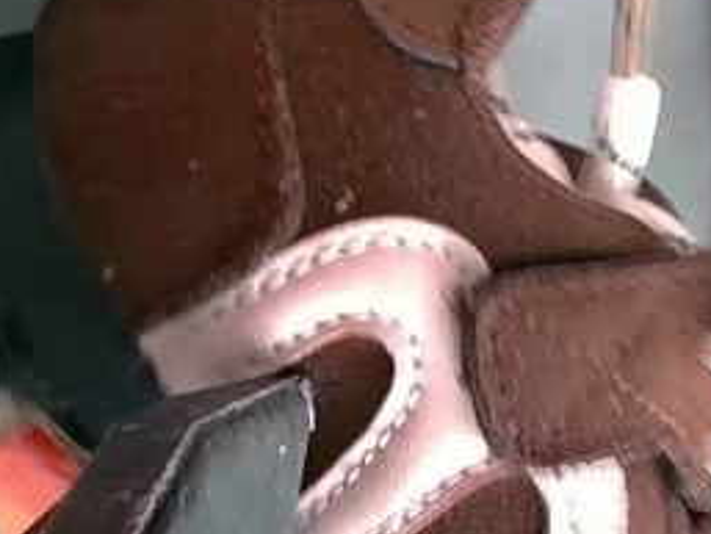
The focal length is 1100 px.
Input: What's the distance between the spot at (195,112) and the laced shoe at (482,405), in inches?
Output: approximately 1.6 in
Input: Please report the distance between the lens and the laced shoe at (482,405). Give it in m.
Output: approximately 0.110 m
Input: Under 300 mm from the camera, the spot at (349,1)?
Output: yes
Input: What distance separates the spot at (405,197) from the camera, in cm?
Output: approximately 11.0 cm
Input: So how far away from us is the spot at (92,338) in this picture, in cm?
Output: approximately 11.7 cm
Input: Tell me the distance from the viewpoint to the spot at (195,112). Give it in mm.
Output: approximately 113 mm
